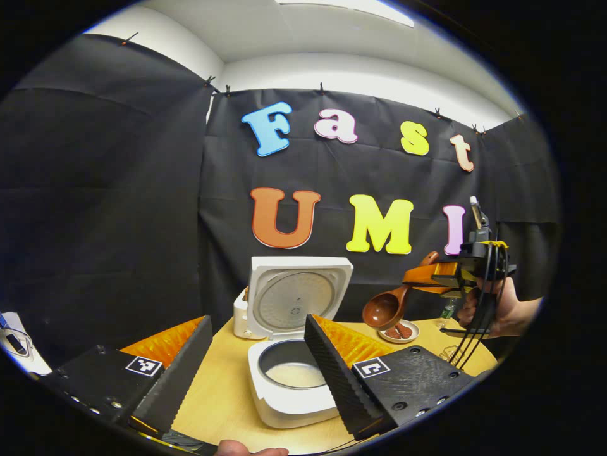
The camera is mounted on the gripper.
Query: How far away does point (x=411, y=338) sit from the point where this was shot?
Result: Approximately 574 mm
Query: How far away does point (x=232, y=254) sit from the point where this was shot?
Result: Approximately 841 mm
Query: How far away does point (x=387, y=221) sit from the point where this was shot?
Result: Approximately 874 mm
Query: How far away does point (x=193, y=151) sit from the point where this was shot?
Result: Approximately 730 mm
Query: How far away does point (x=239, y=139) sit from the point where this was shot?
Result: Approximately 853 mm
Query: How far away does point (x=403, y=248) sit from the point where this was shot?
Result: Approximately 869 mm
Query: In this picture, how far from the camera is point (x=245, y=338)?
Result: Approximately 560 mm
